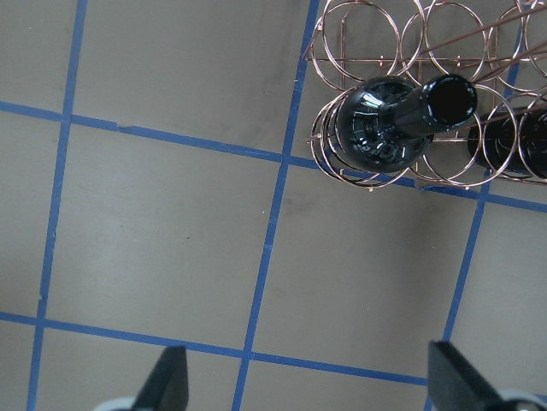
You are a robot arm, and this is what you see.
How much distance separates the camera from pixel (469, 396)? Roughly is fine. 113 millimeters.
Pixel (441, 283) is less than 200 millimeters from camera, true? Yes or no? No.
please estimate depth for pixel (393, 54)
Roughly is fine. 438 millimeters.
